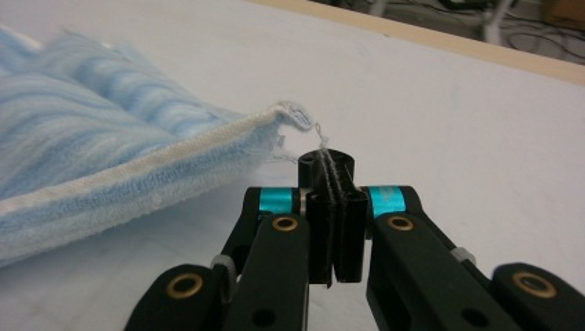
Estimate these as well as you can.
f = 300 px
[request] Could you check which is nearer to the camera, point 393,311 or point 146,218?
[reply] point 393,311
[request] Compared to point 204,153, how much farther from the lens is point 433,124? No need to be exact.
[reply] approximately 83 mm
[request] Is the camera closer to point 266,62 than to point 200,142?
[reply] no
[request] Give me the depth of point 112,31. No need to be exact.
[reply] approximately 283 mm
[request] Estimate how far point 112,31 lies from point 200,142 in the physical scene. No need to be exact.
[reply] approximately 236 mm
